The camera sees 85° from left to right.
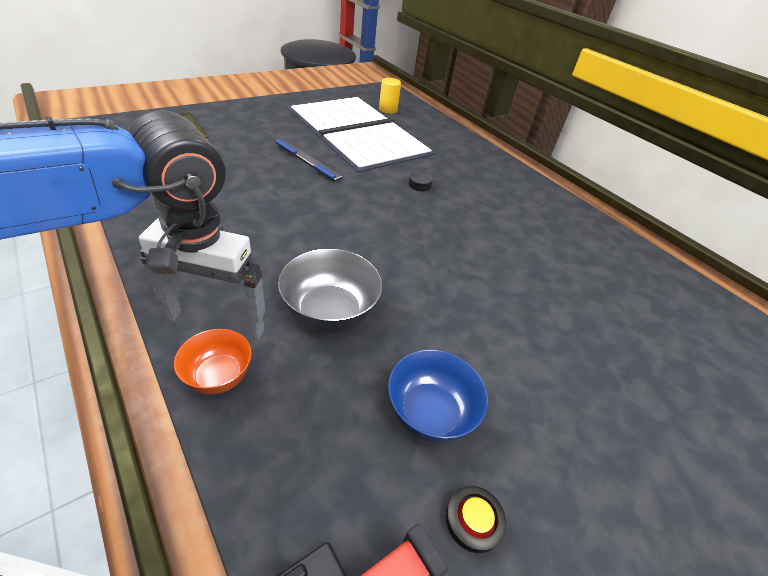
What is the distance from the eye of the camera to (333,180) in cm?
116.9

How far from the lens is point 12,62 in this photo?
2408 millimetres

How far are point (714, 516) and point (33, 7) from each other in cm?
350.3

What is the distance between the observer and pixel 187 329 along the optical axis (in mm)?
757

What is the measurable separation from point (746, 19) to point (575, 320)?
224.0 centimetres

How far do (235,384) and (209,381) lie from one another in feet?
0.174

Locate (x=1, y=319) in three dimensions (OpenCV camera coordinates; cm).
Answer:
(-152.3, 12.5, 167.6)

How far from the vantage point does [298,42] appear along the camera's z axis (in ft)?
8.950

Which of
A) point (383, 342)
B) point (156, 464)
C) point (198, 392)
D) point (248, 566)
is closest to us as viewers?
point (248, 566)

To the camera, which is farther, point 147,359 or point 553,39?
point 553,39

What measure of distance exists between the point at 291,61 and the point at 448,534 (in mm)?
2719

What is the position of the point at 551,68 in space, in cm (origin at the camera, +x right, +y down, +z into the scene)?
(55.2, -72.3, 138.7)

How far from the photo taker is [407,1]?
1818 millimetres

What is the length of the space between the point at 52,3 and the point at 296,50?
52.69 inches

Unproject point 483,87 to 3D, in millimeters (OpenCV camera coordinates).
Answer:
(713, -1437, 3018)

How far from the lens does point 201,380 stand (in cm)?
68.0

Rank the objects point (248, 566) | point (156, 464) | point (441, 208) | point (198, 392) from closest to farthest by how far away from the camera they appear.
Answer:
point (248, 566)
point (156, 464)
point (198, 392)
point (441, 208)

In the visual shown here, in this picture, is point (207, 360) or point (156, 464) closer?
point (156, 464)

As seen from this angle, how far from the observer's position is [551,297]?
93.1 cm

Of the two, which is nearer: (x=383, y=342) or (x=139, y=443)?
(x=139, y=443)

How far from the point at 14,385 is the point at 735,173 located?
7.629 ft

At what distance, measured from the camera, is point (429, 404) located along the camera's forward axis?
697 millimetres

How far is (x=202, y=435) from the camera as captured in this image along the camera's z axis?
62.4 cm
